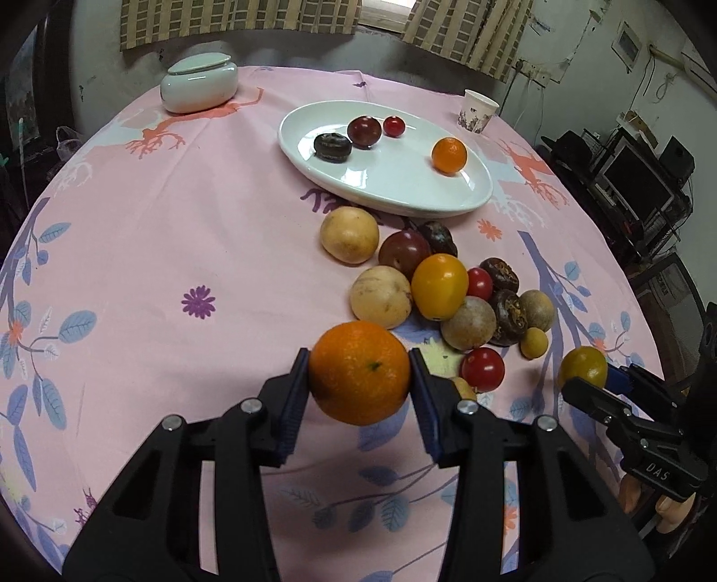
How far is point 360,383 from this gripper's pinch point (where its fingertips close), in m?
0.035

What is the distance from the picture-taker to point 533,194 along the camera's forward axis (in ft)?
1.197

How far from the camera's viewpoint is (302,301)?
7.38 inches

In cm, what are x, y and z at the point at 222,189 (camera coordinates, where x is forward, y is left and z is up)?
(22.8, 12.9, 9.1)

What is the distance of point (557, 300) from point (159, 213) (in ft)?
1.358

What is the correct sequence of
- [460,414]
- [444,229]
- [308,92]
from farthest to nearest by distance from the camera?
[308,92] > [444,229] > [460,414]

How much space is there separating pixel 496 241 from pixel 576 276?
0.465ft

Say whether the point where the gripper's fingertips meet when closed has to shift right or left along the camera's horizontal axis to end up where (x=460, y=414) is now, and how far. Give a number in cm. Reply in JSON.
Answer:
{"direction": "right", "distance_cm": 3.1}

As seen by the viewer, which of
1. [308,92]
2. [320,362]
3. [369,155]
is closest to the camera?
[320,362]

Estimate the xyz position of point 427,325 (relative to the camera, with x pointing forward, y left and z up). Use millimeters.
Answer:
(199, -51, -30)

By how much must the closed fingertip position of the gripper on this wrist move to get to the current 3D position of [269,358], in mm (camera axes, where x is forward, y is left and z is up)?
(29, 55, -11)

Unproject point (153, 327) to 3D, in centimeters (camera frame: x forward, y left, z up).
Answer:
(14.7, 13.8, -2.9)

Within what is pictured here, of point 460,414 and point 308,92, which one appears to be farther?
point 308,92

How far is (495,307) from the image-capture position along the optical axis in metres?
0.191

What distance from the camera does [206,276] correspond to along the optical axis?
0.179 meters

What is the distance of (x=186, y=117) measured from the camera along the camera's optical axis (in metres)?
0.305

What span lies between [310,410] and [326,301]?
76 mm

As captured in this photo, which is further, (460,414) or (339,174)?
(339,174)

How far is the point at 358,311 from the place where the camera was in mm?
176

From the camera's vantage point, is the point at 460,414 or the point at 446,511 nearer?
the point at 460,414

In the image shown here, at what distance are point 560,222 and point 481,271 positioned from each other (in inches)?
10.59

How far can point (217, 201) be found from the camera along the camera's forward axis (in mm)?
219

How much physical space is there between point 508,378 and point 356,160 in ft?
0.885

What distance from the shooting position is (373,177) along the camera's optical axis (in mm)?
278

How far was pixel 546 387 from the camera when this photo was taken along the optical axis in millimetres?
185

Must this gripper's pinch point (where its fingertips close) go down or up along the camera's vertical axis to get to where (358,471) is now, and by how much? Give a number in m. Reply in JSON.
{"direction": "down", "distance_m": 0.071}

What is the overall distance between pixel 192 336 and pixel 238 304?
0.039 meters
